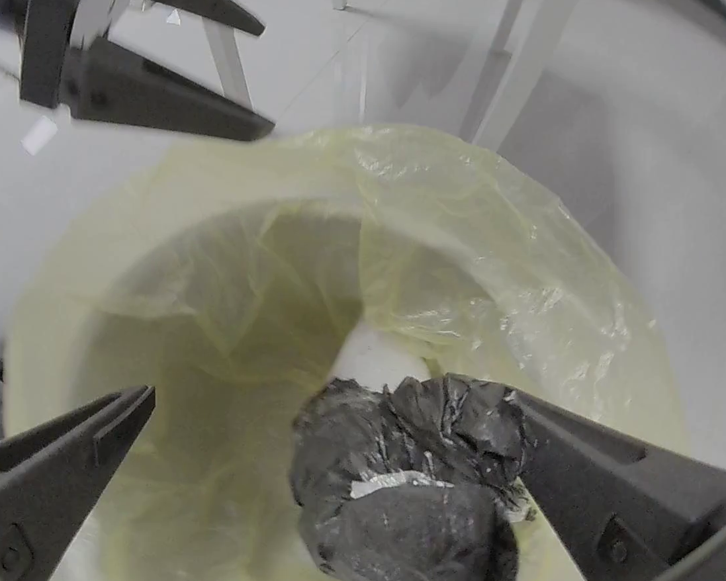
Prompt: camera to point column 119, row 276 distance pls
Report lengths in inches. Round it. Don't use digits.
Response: Five inches.

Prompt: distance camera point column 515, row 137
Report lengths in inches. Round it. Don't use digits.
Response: Nineteen inches.

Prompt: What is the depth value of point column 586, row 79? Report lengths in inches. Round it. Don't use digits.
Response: Twenty-one inches.

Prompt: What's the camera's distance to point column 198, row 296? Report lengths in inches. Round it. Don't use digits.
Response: Six inches.

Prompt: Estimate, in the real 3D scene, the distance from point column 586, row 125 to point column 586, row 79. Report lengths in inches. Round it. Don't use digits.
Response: Six inches.

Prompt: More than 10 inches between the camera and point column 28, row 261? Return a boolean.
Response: True

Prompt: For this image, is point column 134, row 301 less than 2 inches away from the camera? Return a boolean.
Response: False

